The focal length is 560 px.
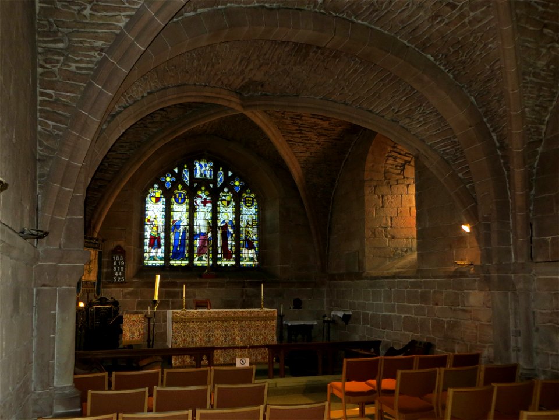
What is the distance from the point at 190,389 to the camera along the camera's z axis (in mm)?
4582

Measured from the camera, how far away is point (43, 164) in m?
5.46

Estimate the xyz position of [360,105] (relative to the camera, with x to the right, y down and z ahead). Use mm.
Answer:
(1252, -1613, 8711)

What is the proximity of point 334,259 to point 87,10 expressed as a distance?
336 inches

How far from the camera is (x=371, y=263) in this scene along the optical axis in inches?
433

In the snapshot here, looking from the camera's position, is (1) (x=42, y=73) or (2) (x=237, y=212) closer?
(1) (x=42, y=73)

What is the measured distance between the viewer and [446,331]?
8703 millimetres

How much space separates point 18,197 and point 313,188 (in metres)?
8.61

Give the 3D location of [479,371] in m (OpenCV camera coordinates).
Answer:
(1.98, 1.60, 5.55)

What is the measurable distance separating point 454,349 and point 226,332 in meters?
3.54

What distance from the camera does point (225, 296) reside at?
12.4 metres

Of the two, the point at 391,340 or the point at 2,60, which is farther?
the point at 391,340

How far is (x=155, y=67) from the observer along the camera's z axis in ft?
23.5

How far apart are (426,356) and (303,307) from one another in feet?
21.7

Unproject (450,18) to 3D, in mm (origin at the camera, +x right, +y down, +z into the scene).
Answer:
(1976, -2211, 6488)

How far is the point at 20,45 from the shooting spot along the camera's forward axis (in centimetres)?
435

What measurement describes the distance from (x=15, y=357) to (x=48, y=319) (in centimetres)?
127

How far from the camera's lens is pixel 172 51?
6398 mm

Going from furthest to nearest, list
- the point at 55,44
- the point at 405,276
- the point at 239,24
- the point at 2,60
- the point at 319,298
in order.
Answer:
the point at 319,298 → the point at 405,276 → the point at 239,24 → the point at 55,44 → the point at 2,60

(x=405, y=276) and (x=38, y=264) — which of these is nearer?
(x=38, y=264)

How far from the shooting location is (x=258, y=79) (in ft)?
27.7

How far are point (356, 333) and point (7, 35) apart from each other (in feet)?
30.4

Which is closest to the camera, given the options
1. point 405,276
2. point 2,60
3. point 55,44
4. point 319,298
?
point 2,60
